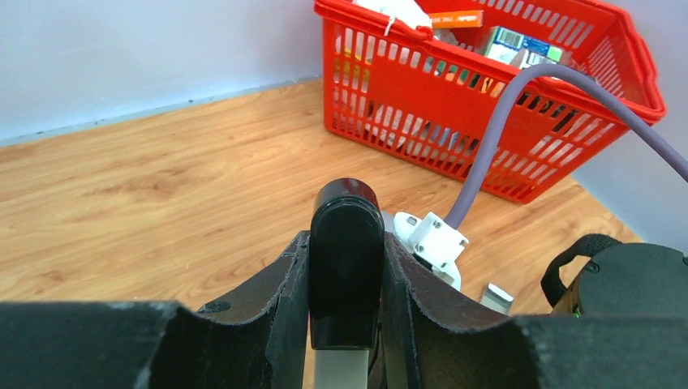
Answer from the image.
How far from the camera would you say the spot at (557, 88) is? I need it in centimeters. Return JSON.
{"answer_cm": 40.2}

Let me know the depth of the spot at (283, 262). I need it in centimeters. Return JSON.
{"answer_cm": 10.6}

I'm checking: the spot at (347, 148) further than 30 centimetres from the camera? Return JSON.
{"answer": true}

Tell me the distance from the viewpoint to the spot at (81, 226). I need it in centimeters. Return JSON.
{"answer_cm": 44.9}

